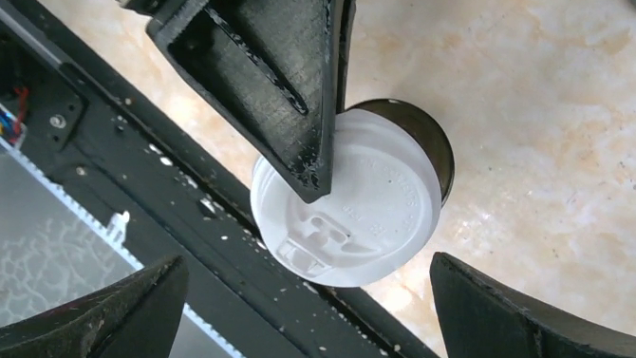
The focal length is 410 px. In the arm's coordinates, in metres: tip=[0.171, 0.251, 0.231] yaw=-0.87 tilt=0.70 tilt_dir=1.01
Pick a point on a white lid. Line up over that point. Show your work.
White lid: pixel (343, 240)
Spot straight below the gripper: (331, 232)
Error right in the image ≈ 0.005 m
Error up in the image ≈ -0.004 m
Image right, in the arm's axes = (cos(yaw), sin(yaw)) = (cos(-0.87), sin(-0.87)) = (0.645, -0.764)
Image up, in the arm's axes = (-sin(yaw), cos(yaw)) = (0.764, 0.645)
Move = error right × image right + error up × image up = 0.005 × (0.645, -0.764) + (-0.004) × (0.764, 0.645) = (0.000, -0.006) m
Goal = tip + move = (0.171, 0.251) + (0.000, -0.006) = (0.171, 0.245) m
Distance to move = √(0.000² + (-0.006)²) = 0.006 m
Already lined up (within 0.02 m)? 0.006 < 0.02, so yes
